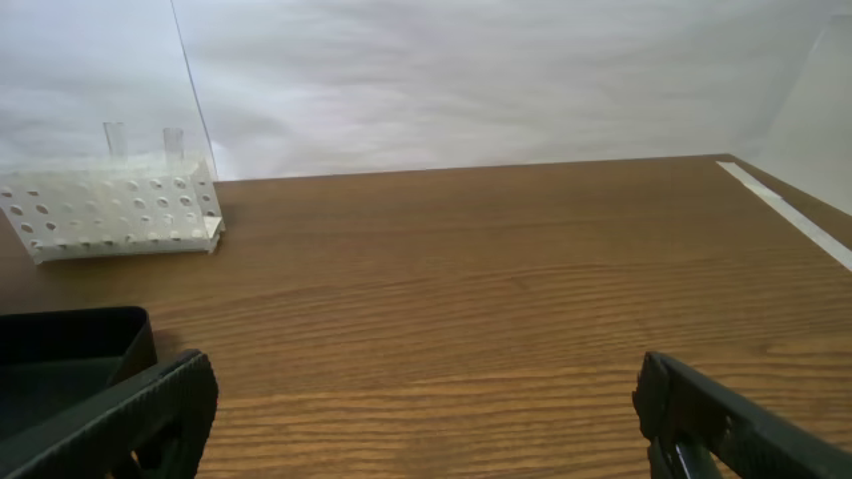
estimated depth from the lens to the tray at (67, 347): 32 centimeters
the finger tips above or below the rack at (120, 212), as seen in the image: below
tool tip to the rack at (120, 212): 45 centimeters
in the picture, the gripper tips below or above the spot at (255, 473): above
